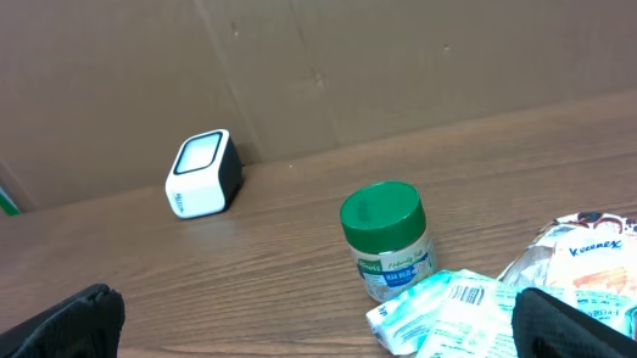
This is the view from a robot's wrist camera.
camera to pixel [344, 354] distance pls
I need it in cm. It's 30.2cm away.
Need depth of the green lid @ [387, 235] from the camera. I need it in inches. Roughly 11.3in from the viewpoint.
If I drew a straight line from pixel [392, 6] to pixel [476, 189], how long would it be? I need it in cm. Just about 26.9cm.
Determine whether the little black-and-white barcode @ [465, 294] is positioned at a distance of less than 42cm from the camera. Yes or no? yes
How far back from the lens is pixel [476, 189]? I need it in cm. About 42.3cm from the camera.
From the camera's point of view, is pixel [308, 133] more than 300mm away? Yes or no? yes
